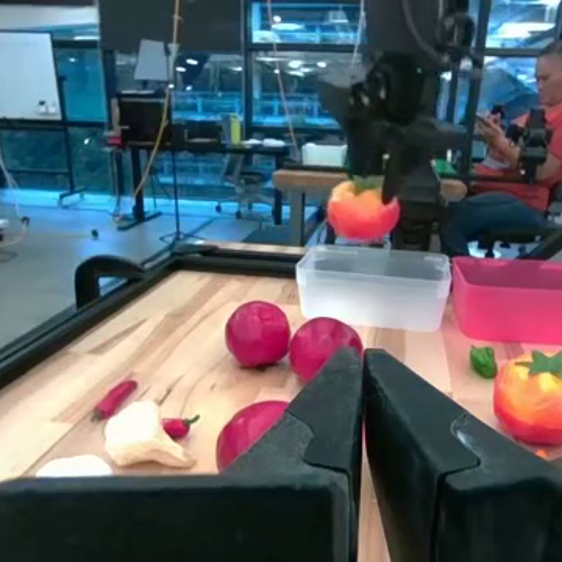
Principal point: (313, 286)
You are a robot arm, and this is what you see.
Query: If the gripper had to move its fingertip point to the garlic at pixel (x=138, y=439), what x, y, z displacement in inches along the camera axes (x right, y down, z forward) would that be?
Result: (-5.2, 3.5, 9.5)
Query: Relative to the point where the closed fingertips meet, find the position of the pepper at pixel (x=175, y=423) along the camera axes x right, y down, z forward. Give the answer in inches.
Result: (-4.7, 3.5, 11.2)
